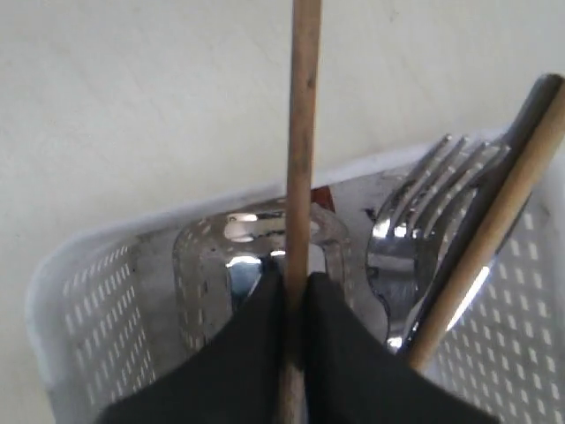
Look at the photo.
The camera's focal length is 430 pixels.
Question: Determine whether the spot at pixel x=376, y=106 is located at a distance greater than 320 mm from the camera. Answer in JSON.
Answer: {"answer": false}

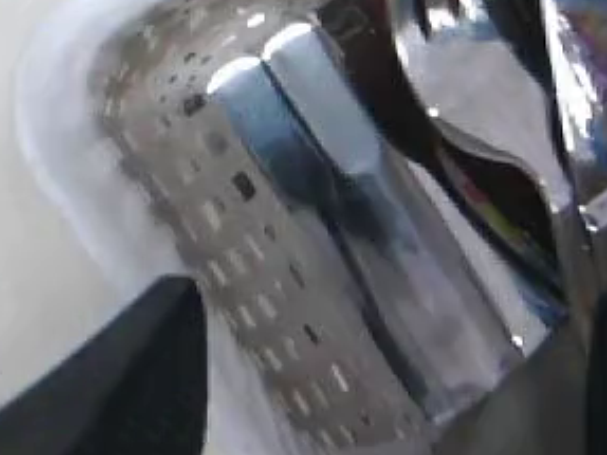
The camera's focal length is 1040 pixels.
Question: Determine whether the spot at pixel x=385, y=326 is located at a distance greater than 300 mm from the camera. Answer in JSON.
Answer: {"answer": false}

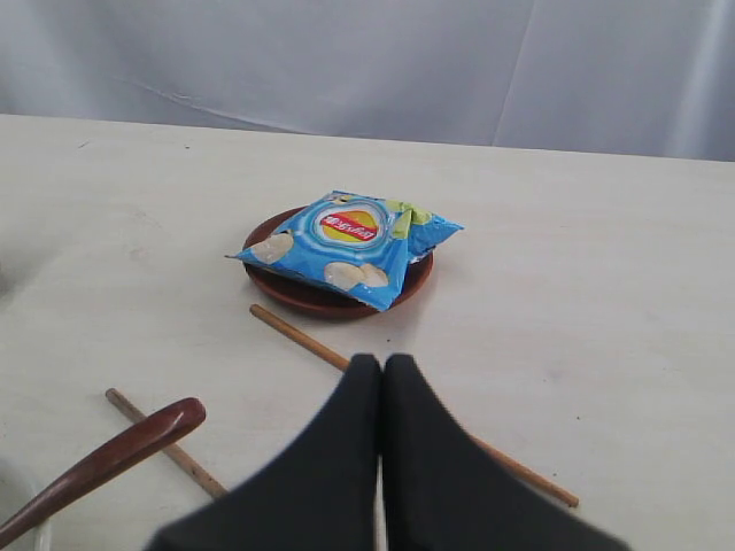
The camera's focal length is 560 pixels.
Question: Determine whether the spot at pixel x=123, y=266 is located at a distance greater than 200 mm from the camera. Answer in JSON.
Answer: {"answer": true}

